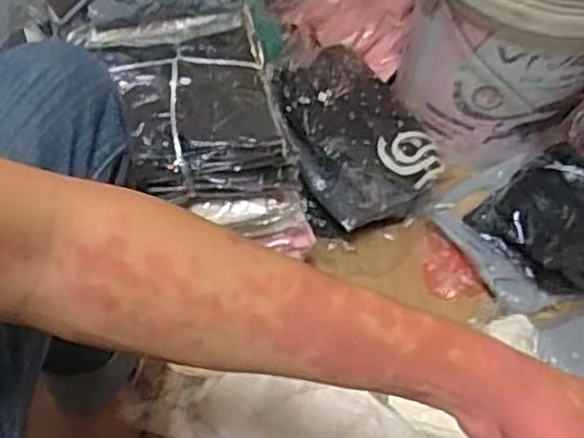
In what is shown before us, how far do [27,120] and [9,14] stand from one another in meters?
0.478

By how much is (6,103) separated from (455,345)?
14.11 inches

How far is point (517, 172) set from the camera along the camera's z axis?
43.97 inches

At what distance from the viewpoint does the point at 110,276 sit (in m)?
0.355

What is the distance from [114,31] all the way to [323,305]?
2.051 feet

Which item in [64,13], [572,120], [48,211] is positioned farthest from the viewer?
[572,120]

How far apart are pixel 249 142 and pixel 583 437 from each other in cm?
46.7

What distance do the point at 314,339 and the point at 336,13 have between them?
2.953 feet

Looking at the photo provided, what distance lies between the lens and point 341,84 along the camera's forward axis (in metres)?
1.090

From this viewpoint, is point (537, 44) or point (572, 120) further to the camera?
point (572, 120)

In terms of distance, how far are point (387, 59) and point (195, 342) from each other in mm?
949

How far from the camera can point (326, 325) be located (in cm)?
38.9

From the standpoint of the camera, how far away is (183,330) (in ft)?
1.217

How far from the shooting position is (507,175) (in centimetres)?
112.6

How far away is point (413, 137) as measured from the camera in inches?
44.14

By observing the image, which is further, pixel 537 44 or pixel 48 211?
pixel 537 44

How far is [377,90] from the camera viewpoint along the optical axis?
1140mm

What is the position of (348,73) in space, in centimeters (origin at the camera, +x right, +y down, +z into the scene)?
(7.9, -21.8, 111.2)

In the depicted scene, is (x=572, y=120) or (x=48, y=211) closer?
(x=48, y=211)

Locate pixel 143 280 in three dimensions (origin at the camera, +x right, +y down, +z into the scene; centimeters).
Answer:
(-7.5, 3.1, 35.8)

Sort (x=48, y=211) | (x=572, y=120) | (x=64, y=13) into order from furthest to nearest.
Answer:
(x=572, y=120), (x=64, y=13), (x=48, y=211)

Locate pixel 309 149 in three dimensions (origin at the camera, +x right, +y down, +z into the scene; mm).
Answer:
(21, -97, 1030)

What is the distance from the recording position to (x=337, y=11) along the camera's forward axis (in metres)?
1.192
